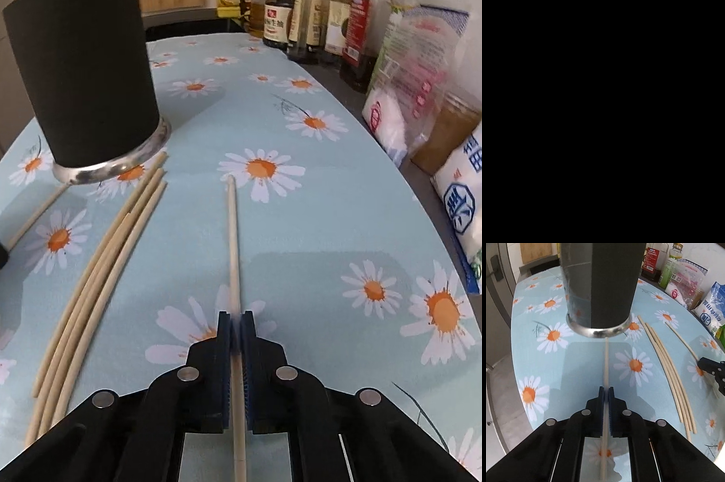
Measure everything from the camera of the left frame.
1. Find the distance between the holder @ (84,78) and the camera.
13.6 cm
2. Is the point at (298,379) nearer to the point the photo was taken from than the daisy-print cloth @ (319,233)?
Yes
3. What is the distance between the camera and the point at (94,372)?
11.1 cm
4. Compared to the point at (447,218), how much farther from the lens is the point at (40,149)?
5.9 cm
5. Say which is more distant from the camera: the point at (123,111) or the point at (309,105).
The point at (309,105)
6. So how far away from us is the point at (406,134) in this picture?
19.4 cm
